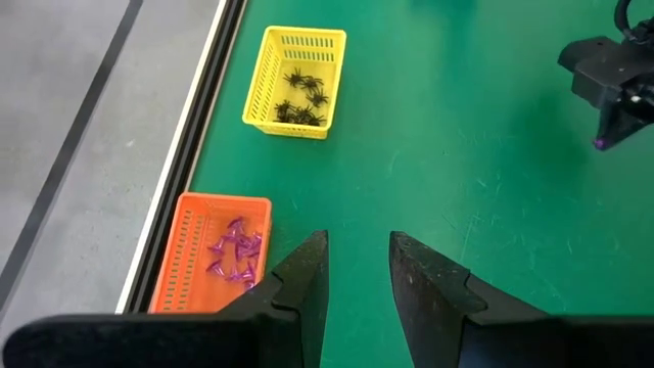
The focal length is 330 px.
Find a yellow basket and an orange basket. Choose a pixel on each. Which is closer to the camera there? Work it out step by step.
Yellow basket: pixel (268, 62), depth ≈ 46.3 cm
Orange basket: pixel (183, 255), depth ≈ 39.6 cm
Depths: 39.6 < 46.3
Closer to the camera: orange basket
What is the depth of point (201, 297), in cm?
40.6
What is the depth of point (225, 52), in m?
0.52
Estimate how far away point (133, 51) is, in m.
1.61
